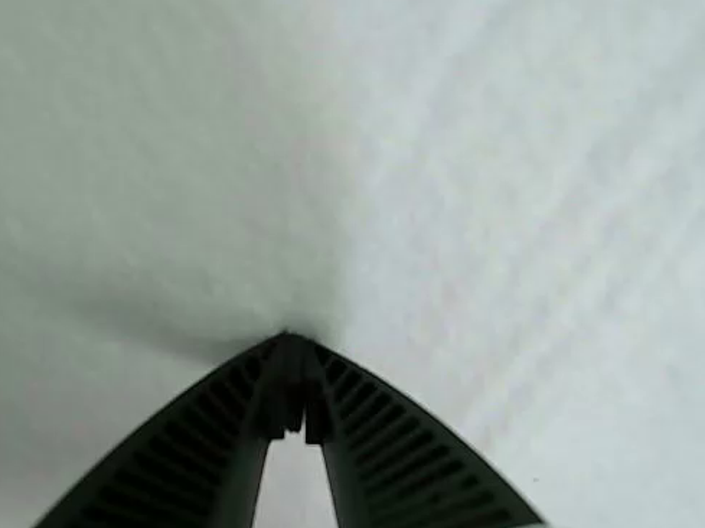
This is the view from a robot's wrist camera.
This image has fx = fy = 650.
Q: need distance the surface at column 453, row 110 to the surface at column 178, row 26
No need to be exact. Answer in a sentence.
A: They're about 50 mm apart.
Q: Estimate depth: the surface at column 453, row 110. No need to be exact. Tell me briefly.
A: 121 mm or so.
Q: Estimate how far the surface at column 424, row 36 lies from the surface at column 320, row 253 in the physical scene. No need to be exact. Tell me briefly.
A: 46 mm
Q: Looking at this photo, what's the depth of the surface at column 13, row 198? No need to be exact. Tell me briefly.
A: 118 mm from the camera.
